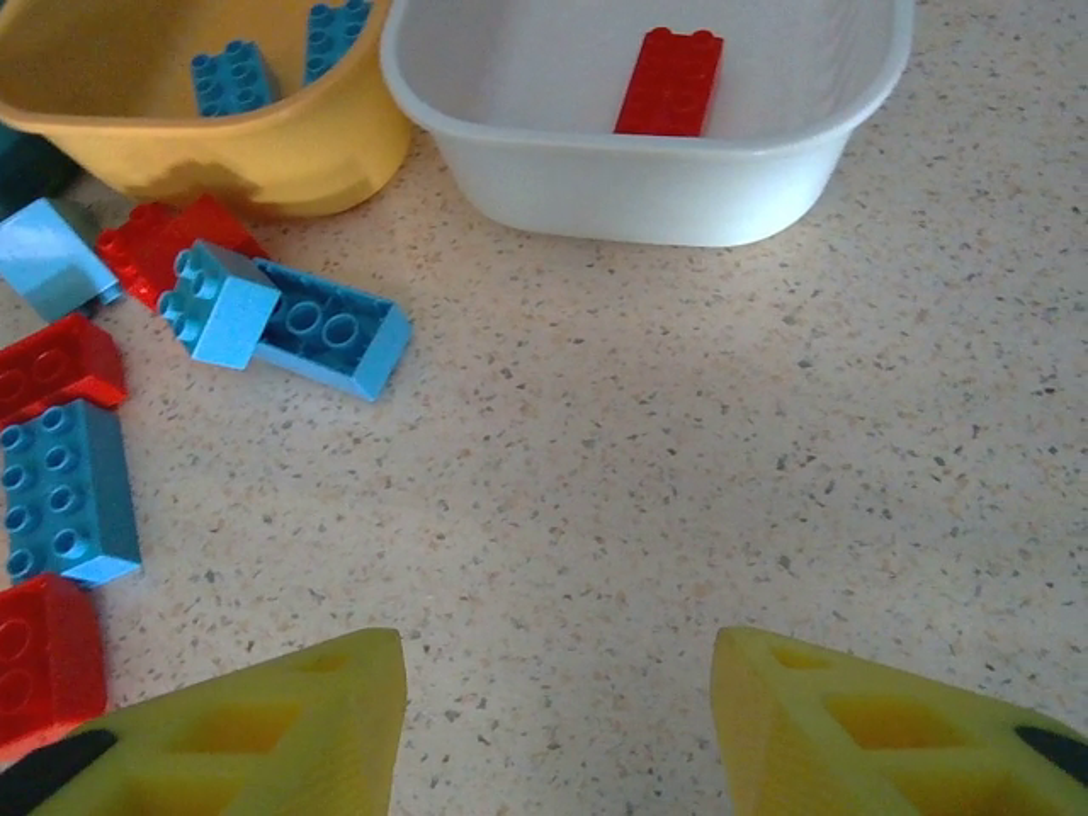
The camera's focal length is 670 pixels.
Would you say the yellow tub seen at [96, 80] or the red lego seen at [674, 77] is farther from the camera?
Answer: The yellow tub sits farther back.
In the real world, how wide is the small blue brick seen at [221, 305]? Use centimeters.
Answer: Something like 3 centimeters.
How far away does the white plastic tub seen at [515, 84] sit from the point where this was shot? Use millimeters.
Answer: About 288 millimeters from the camera.
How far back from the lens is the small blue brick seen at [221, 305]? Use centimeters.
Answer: Depth: 21 centimeters.
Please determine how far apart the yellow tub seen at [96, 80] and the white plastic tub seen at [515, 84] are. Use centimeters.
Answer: roughly 18 centimeters
